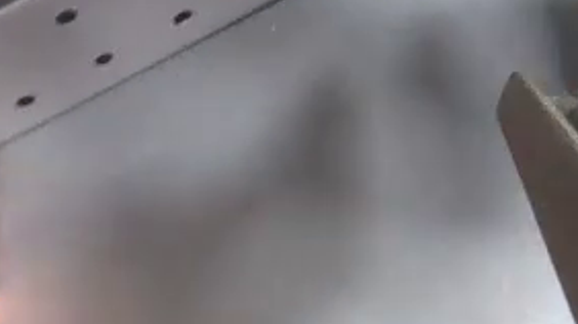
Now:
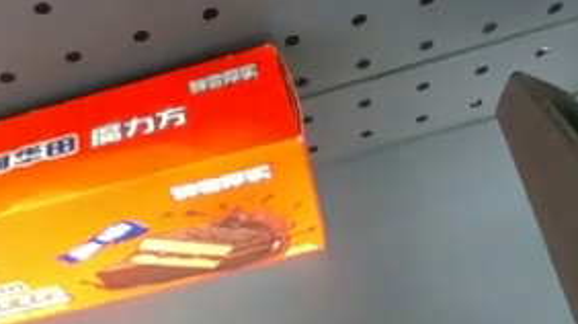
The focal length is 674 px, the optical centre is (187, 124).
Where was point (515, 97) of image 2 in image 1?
on the gripper
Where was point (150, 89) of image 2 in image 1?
out of view
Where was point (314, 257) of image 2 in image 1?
out of view
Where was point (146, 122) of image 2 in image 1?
out of view
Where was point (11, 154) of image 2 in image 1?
out of view
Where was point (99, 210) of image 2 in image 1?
out of view
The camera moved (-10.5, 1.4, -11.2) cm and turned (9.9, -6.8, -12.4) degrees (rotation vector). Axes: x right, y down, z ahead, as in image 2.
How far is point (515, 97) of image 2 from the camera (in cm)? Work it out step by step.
In image 1: it moves with the camera, so can't triangulate
Estimated depth ≈ 12.3 cm
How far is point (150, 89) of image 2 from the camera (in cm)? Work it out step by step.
In image 1: out of view, so can't triangulate
Estimated depth ≈ 24.2 cm
